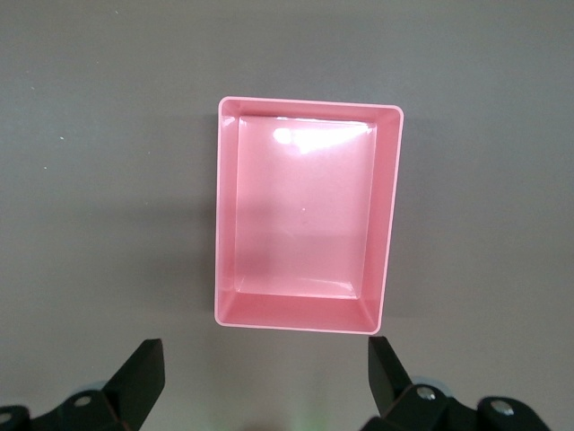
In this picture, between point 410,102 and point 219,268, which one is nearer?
point 219,268

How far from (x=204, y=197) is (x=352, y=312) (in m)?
0.303

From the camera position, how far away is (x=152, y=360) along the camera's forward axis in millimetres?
138

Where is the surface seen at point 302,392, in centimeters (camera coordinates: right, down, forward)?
(2.5, 32.1, 63.1)

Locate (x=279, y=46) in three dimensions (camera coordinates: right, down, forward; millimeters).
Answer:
(-15, -259, 525)

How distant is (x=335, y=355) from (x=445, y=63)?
51.2 cm

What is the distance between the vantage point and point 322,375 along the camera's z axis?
0.624 metres

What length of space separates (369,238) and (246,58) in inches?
13.40

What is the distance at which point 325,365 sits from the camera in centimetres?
62.0

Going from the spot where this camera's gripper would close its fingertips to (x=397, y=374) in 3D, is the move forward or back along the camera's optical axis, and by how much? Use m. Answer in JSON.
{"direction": "back", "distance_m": 0.047}

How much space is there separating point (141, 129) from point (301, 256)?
33.2cm

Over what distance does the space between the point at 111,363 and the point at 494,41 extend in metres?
0.834

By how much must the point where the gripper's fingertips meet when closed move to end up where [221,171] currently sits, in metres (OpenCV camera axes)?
(-0.082, -0.121, 0.309)

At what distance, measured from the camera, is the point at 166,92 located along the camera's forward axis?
54.2 centimetres

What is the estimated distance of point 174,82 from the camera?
0.539m

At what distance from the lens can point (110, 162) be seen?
56.5 cm

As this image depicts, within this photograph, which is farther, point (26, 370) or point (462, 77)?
point (26, 370)

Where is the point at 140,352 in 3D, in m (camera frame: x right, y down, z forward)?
(-0.059, 0.053, 0.136)

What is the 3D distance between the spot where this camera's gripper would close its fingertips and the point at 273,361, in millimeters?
500

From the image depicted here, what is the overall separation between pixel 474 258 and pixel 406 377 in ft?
1.765

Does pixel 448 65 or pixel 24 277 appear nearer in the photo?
pixel 448 65

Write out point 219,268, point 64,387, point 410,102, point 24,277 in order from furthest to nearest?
point 64,387
point 24,277
point 410,102
point 219,268

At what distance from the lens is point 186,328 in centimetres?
61.5

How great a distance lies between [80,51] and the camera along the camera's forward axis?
534 millimetres

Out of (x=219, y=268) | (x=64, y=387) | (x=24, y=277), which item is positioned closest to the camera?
(x=219, y=268)

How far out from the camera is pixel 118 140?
21.97 inches

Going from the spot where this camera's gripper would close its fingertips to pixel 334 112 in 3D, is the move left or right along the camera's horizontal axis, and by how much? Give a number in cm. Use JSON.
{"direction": "right", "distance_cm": 7.5}
